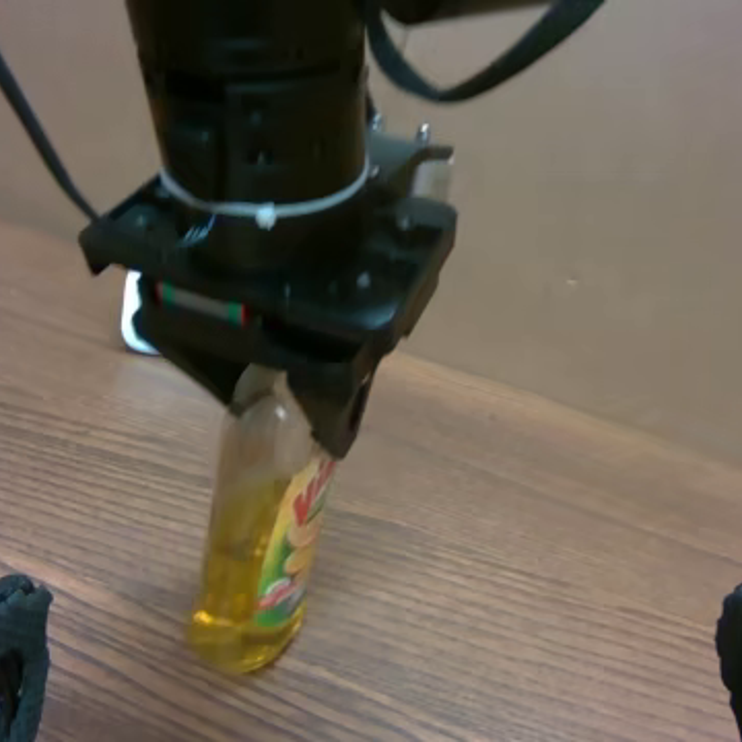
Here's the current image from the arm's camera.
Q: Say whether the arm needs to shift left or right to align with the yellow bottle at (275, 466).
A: I'd say left.
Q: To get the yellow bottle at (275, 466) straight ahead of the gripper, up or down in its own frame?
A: Move the gripper down.
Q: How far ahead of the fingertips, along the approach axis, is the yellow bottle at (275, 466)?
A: 13.4 centimetres in the pointing direction.
